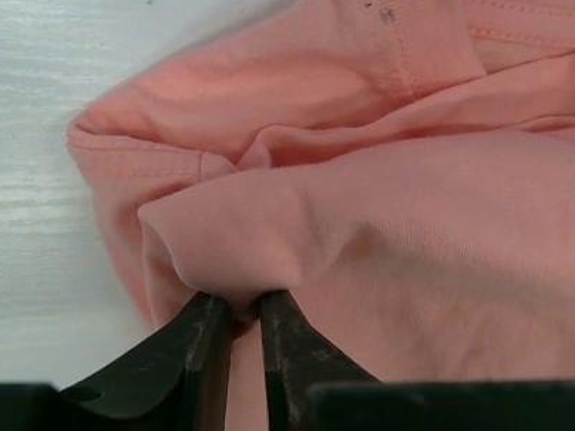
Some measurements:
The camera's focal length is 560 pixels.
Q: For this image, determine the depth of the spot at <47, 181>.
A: about 6 inches
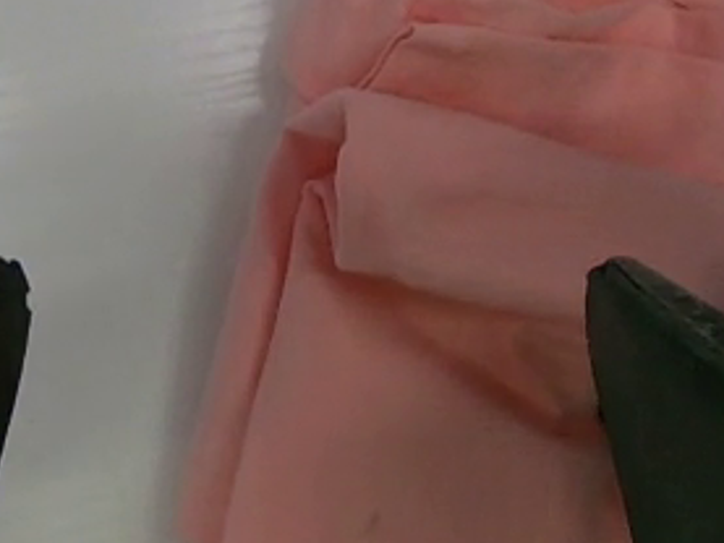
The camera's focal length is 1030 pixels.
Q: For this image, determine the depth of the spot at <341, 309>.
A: about 11 inches
